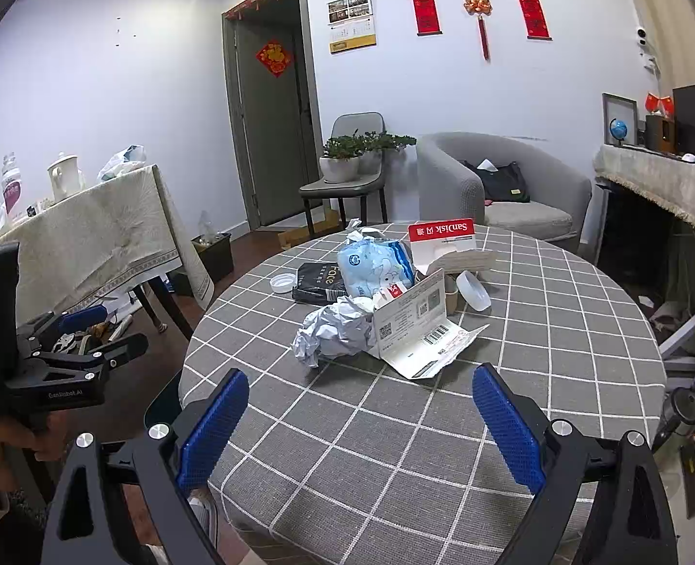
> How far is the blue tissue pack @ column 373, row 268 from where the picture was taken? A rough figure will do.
Approximately 281 mm
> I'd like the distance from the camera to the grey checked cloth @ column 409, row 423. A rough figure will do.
Approximately 164 mm
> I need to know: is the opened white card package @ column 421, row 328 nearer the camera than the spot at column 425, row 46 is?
Yep
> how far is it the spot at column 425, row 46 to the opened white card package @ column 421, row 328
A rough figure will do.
Approximately 1761 mm
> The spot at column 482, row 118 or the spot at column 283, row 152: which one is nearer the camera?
The spot at column 482, row 118
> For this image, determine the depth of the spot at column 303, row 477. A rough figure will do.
Approximately 137 mm
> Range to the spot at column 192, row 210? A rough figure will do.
Approximately 1974 mm
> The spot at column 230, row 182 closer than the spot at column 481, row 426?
Nope
